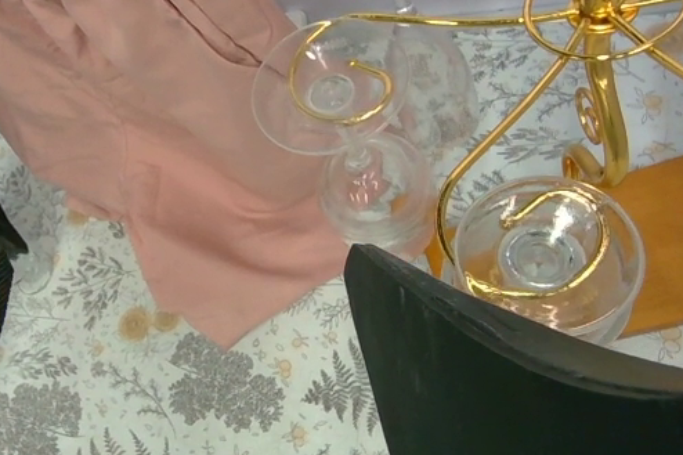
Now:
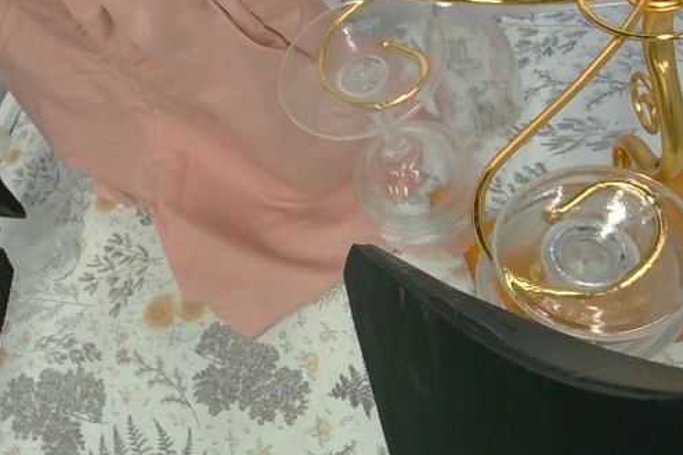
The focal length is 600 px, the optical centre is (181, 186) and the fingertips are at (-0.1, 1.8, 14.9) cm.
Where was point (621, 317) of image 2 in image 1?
[571, 315]
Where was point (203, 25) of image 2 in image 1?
[176, 43]
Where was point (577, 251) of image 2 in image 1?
[530, 254]
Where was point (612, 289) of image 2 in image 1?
[562, 289]
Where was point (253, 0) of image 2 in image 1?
[225, 20]
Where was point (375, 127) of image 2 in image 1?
[344, 143]
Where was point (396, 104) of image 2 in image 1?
[363, 120]
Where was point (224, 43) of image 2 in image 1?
[196, 61]
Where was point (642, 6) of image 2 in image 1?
[582, 28]
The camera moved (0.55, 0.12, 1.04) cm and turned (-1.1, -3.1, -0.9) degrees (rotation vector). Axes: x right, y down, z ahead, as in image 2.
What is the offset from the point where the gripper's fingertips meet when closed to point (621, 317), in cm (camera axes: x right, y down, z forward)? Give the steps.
In image 1: (571, 315)
Lens distortion: small
Without the rotation = (571, 315) rotated by (1.1, 3.1, 0.9) degrees = (615, 314)
Parallax in x = 615 - 621 = -6 px, too small to triangulate
Depth by eye ~ 17.8 cm
Right of the camera ~ 13.3 cm
Down from the camera ~ 3.9 cm
From the fingertips = (right, down, depth) - fingertips = (13.3, 3.9, 17.8) - (-0.1, 1.8, 14.9) = (13.4, 2.1, 2.9) cm
Between the fingers? no
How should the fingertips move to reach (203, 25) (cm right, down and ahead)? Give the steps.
In image 1: (176, 43)
Lens distortion: small
Without the rotation = (176, 43) rotated by (1.1, 3.1, 0.9) degrees = (211, 31)
Parallax in x = 211 - 203 = 8 px, too small to triangulate
Depth by eye ~ 37.6 cm
Right of the camera = (x - centre x) * depth / focal length = (203 - 181) * 37.6 / 600 = 1.4 cm
Down from the camera = (y - centre y) * depth / focal length = (25 - 186) * 37.6 / 600 = -10.1 cm
From the fingertips = (right, down, depth) - fingertips = (1.4, -10.1, 37.6) - (-0.1, 1.8, 14.9) = (1.5, -11.9, 22.7) cm
Between the fingers? no
